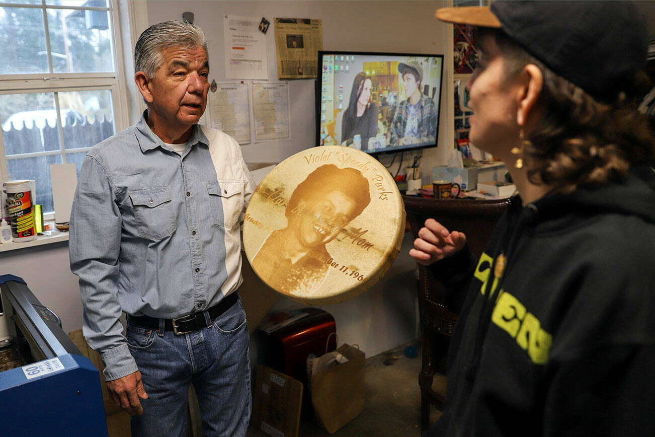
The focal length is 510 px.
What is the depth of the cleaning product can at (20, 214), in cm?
206.4
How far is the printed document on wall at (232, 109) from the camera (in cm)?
262.9
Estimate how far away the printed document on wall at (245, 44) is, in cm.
262.5
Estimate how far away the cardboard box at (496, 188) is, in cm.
362.3
